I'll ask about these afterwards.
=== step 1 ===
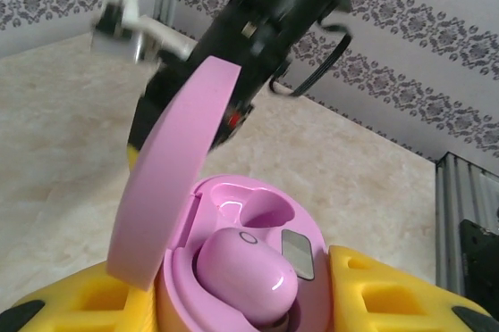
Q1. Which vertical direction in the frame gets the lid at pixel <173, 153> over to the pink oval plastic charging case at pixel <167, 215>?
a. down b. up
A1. a

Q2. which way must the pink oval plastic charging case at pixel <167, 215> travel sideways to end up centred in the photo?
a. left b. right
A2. b

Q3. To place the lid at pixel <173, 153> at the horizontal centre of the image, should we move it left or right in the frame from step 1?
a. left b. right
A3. b

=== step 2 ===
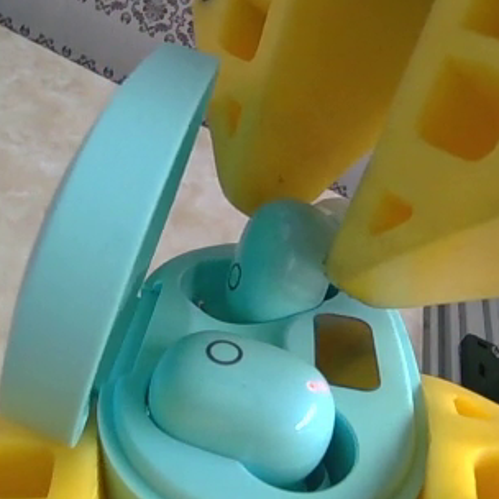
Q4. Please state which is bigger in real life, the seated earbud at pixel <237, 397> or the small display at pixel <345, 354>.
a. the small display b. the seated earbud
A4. b

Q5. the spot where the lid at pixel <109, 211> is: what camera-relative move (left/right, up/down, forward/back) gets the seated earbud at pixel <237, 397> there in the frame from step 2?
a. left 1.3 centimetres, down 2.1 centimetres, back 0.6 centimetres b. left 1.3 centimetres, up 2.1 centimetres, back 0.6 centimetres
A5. b

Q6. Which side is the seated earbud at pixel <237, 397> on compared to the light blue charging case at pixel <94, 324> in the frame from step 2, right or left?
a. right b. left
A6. a

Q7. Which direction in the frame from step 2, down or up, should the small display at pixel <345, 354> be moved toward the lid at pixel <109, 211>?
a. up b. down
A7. a

